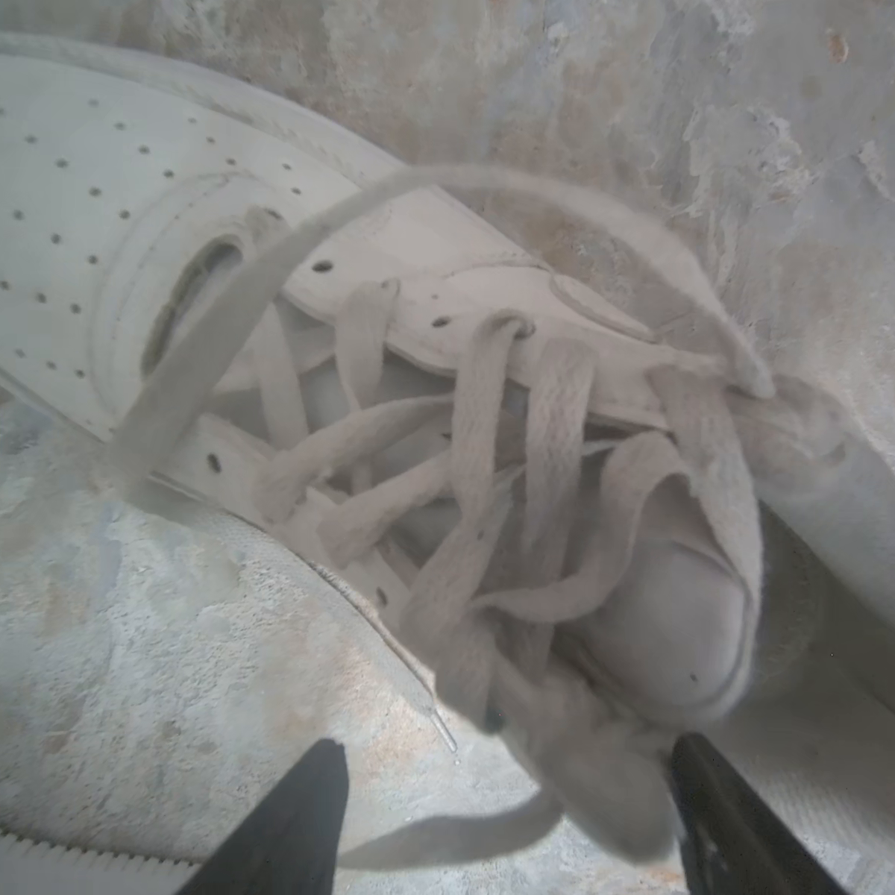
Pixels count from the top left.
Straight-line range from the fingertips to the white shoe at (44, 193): 6.1 inches.
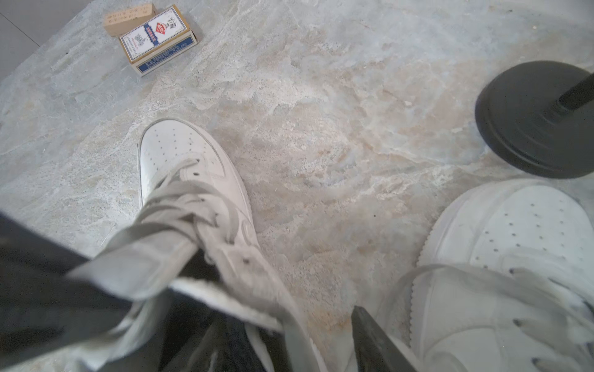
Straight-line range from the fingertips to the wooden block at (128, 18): 17.6 inches.
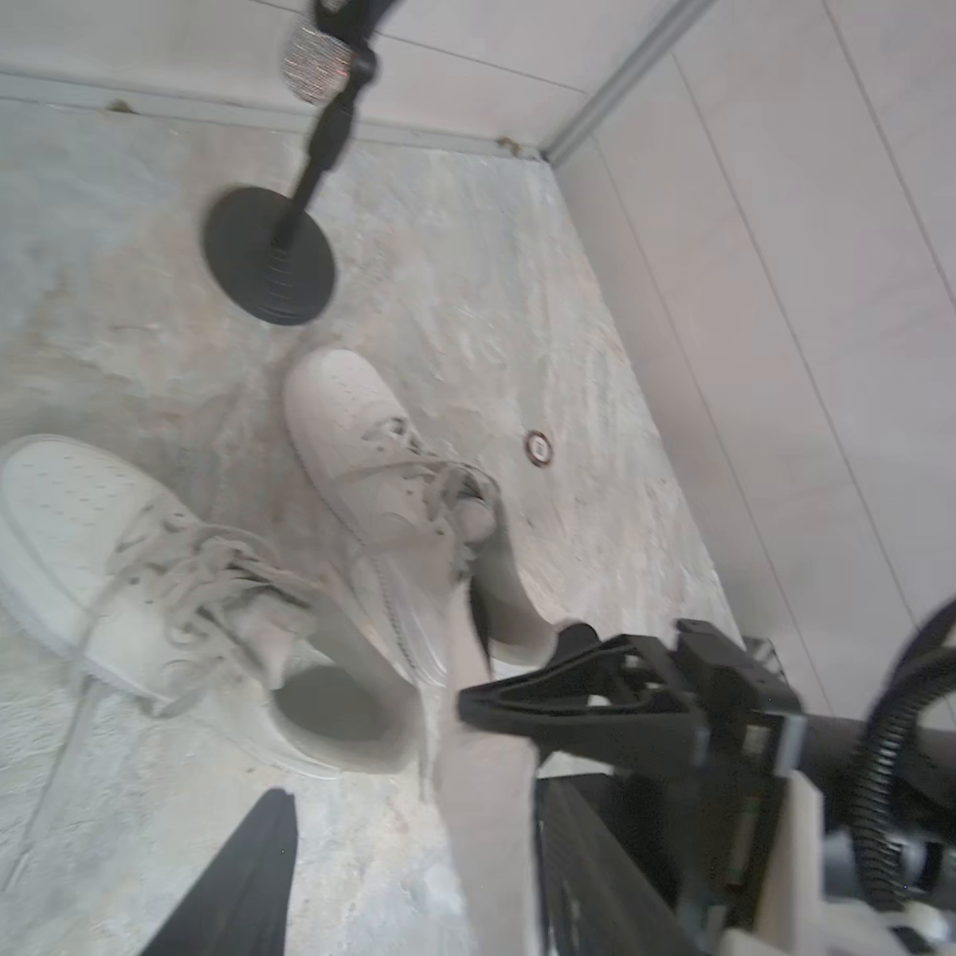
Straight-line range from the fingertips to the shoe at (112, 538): 9.9 inches.
